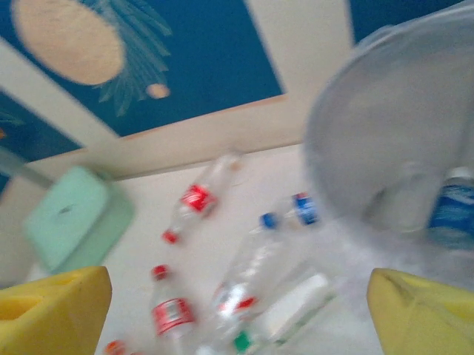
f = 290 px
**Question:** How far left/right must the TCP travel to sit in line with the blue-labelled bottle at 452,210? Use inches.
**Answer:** right 11 inches

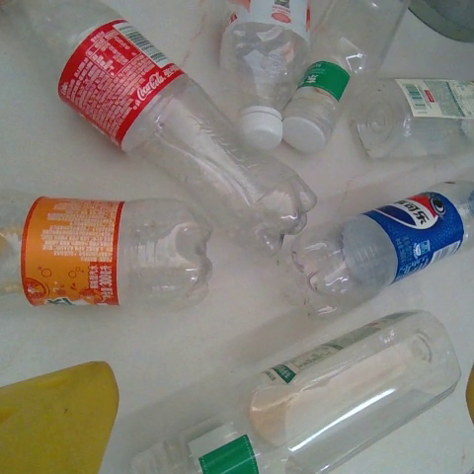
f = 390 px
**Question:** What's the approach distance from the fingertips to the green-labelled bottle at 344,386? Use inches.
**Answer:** 4 inches

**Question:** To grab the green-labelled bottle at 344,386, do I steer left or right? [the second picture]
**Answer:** right

